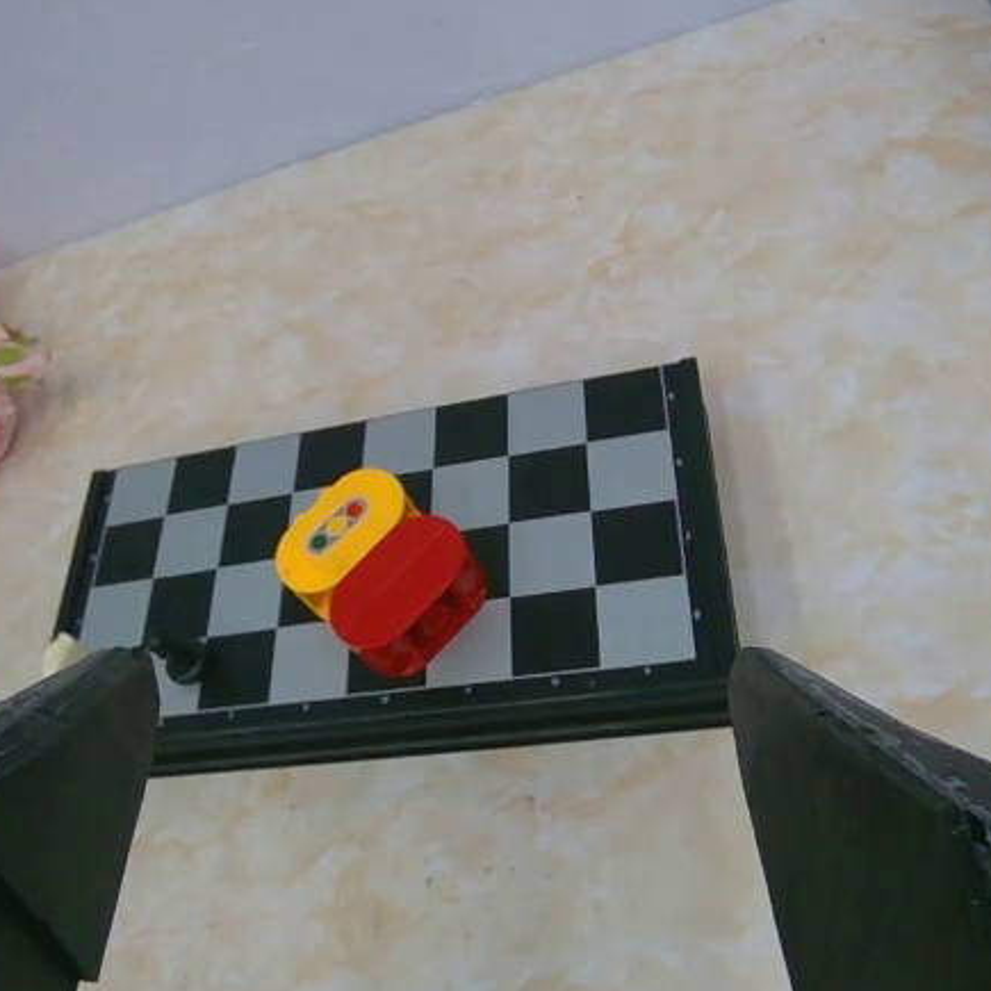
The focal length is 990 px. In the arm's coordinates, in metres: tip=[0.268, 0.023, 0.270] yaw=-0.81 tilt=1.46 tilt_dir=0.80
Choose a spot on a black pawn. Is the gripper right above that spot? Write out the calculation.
Black pawn: at (181, 654)
Going straight down, the gripper lands at: (675, 961)
Offset right in the image ≈ -0.192 m
Offset up in the image ≈ 0.126 m
Image right, in the arm's axes = (cos(yaw), sin(yaw)) = (cos(-0.81), sin(-0.81)) = (0.689, -0.724)
Image up, in the arm's axes = (-sin(yaw), cos(yaw)) = (0.724, 0.689)
Move = offset right × image right + offset up × image up = -0.192 × (0.689, -0.724) + 0.126 × (0.724, 0.689) = (-0.041, 0.226) m
Goal = tip + move = (0.268, 0.023) + (-0.041, 0.226) = (0.227, 0.249) m
Distance to move = √((-0.041)² + 0.226²) = 0.230 m
Lined up (within 0.02 m)? 0.230 ≥ 0.02, so no
